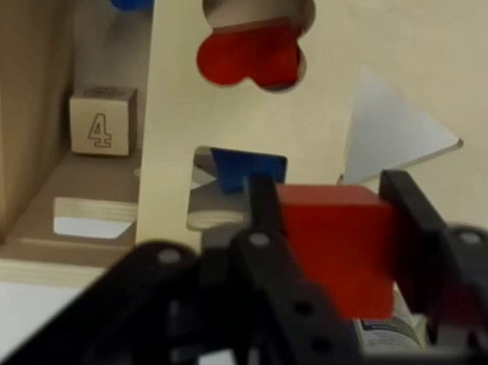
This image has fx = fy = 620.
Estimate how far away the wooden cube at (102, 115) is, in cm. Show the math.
True size ~ 3.7 cm
Edge pixels: (101, 155), (103, 87)
Apparent size = sqrt((103 - 101)**2 + (155 - 87)**2) = 68 px
Distance = focal length * true size / apparent size = 620 * 3.7 / 68 = 33.7 cm
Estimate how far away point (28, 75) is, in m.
0.257
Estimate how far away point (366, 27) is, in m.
0.214
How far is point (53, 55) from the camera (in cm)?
29.6
